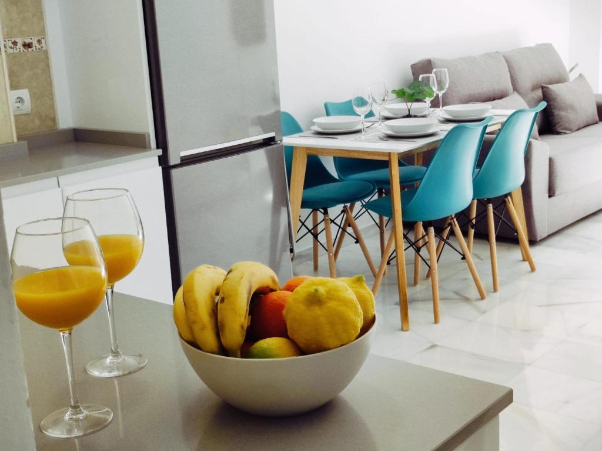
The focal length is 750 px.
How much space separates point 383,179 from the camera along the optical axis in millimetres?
4016

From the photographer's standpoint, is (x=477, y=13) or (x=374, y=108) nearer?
(x=374, y=108)

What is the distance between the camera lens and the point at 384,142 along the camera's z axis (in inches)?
128

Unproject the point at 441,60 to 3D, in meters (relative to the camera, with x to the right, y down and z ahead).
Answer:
(0.89, -1.05, 4.74)

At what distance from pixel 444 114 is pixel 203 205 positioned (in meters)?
1.52

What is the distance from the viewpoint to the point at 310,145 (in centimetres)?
334

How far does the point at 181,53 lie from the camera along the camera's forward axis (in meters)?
2.77

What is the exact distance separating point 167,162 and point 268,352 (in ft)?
7.01

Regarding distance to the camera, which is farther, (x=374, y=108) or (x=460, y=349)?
(x=374, y=108)

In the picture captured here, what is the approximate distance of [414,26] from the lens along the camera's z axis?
4.98 m

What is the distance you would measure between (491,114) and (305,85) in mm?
1051

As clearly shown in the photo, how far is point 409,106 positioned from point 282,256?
3.71 feet

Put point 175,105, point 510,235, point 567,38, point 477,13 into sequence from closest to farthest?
point 175,105 < point 510,235 < point 477,13 < point 567,38

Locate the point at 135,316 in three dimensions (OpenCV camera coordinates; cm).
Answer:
(-24, 13, 109)

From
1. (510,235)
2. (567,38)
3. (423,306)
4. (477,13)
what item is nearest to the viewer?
(423,306)

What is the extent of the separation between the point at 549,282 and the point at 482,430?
3.08 metres

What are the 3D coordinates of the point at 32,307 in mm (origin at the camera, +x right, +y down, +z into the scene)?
(-258, 78, 714)

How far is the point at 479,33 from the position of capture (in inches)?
224

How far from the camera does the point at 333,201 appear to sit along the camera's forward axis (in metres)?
3.60

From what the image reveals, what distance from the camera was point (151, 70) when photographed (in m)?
2.73

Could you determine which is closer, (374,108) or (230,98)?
(230,98)

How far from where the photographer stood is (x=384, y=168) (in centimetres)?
432

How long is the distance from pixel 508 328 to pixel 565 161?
1614 mm
